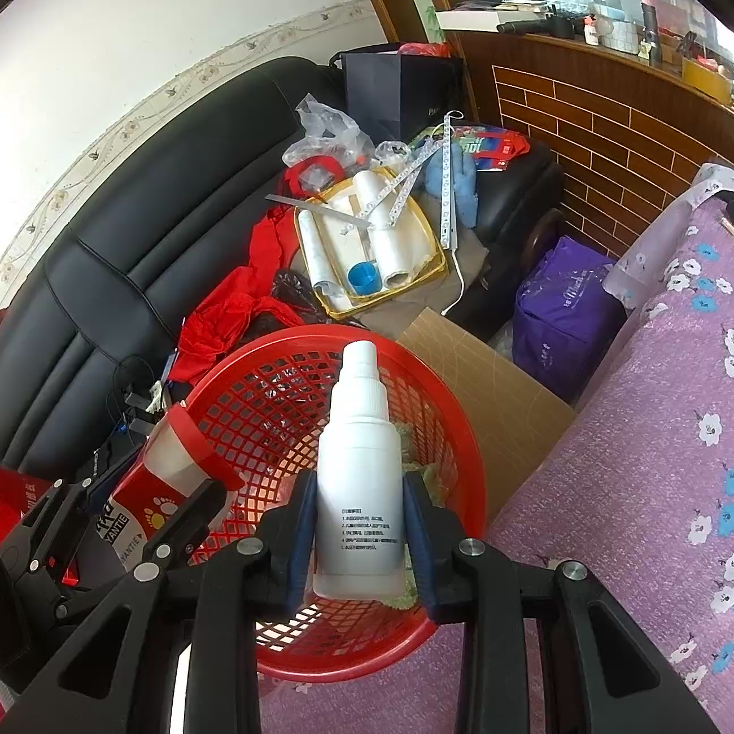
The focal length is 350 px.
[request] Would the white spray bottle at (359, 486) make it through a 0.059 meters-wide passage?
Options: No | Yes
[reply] Yes
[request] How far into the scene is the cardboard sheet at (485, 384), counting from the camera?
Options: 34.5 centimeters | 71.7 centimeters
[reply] 34.5 centimeters
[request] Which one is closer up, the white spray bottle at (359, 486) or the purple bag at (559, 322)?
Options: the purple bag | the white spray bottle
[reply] the white spray bottle
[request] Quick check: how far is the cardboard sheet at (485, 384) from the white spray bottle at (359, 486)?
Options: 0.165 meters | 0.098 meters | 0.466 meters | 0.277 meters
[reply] 0.277 meters
